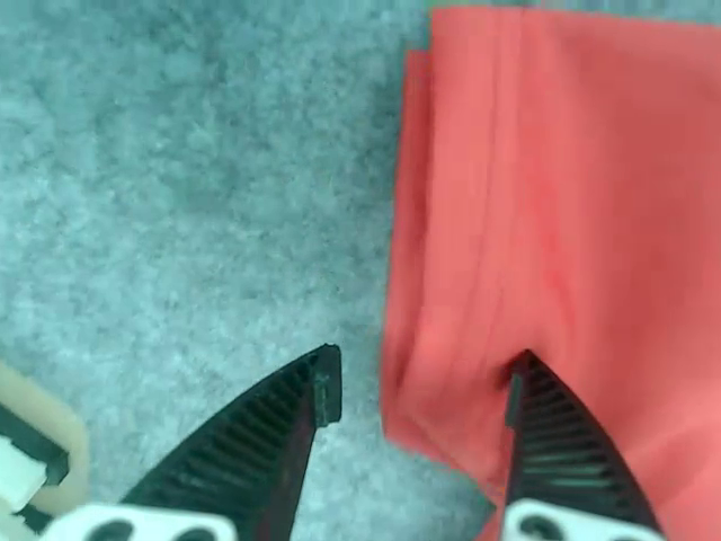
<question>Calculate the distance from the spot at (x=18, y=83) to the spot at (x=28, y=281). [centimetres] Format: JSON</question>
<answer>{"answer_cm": 6.0}</answer>
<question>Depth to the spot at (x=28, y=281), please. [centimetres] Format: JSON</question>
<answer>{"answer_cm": 14.5}</answer>
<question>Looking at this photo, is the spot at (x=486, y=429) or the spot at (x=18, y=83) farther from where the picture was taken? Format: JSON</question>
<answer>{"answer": "spot at (x=486, y=429)"}</answer>
